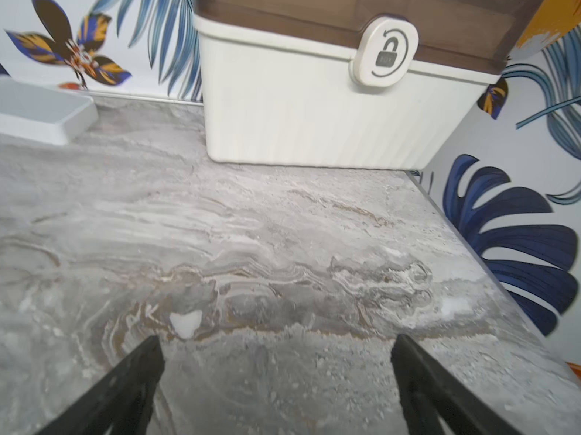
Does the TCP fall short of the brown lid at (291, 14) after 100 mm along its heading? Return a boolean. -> true
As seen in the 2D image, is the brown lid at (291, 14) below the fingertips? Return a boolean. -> false
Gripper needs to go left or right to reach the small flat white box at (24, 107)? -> left
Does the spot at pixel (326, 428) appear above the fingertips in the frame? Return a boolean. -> false
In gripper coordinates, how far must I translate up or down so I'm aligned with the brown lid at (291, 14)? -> up: 13.1 cm
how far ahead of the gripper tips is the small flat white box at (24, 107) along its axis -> roughly 20.9 cm
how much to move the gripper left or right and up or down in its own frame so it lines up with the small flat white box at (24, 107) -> left: 26.8 cm, up: 6.1 cm
